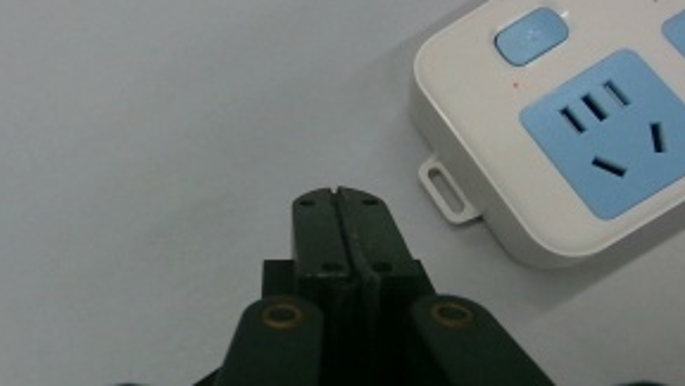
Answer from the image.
Input: Is the blue button located at (538, 32) less than 2.8 cm wide?
Output: Yes
Input: Please state how far the power strip located at (610, 82) has to travel left/right, up/down and forward/back, in directions relative to the camera, to get to the blue button located at (538, 32). Use centimeters. Positive means left and down and forward.
Output: (+1.5, -1.5, +0.7)
